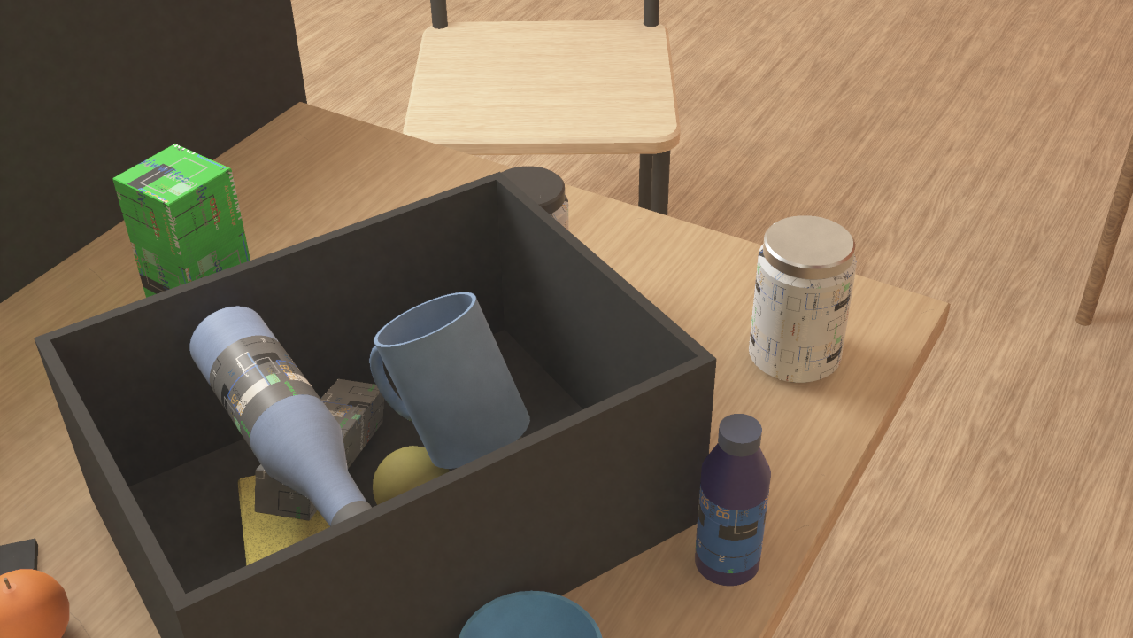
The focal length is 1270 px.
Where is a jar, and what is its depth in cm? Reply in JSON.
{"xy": [802, 299], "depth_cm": 107.2}
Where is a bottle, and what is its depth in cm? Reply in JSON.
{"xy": [276, 410], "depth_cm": 88.2}
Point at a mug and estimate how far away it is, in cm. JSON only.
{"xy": [450, 379], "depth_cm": 92.3}
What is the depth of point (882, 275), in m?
2.457
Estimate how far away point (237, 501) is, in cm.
103.2
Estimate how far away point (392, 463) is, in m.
0.980
